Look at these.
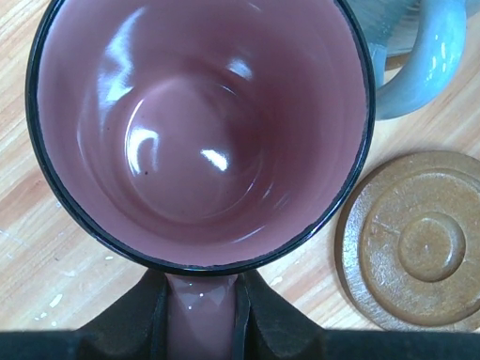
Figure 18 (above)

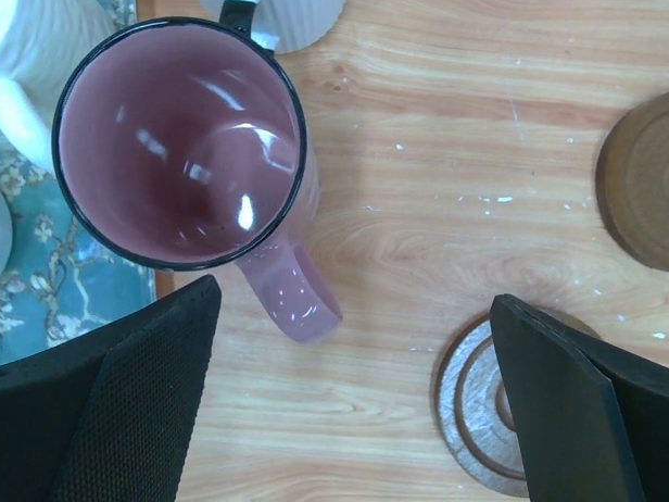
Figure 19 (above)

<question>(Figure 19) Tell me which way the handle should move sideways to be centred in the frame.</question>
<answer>right</answer>
